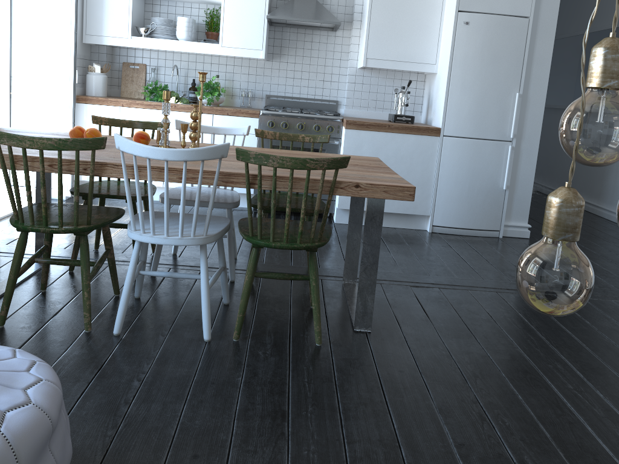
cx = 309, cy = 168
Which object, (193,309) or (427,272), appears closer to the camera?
(193,309)

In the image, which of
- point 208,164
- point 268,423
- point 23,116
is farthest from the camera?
point 23,116

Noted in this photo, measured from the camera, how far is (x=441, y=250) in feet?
12.9

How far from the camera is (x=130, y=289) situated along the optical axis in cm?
223

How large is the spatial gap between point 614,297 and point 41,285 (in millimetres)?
3216

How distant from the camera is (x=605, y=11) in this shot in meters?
6.10

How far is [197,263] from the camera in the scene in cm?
318

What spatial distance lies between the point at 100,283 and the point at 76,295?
18 cm

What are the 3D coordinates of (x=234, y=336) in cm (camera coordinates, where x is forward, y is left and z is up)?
(225, 32, -71)

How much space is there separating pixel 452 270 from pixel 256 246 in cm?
173

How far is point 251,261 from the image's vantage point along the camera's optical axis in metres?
2.28

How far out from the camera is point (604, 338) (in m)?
2.61

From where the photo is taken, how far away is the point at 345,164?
216 centimetres

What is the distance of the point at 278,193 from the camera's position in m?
3.26

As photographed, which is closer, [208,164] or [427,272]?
[208,164]

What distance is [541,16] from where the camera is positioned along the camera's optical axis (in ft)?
14.1

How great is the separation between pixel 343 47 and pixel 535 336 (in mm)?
3259

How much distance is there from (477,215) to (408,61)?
1.43 metres

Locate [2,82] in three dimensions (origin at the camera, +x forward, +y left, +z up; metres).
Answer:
(4.31, 2.49, 0.70)

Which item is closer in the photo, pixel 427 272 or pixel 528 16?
pixel 427 272

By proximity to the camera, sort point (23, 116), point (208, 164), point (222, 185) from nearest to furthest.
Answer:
point (222, 185), point (208, 164), point (23, 116)

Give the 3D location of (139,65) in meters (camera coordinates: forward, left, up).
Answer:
(5.01, 1.60, 0.97)

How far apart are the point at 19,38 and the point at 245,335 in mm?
13868
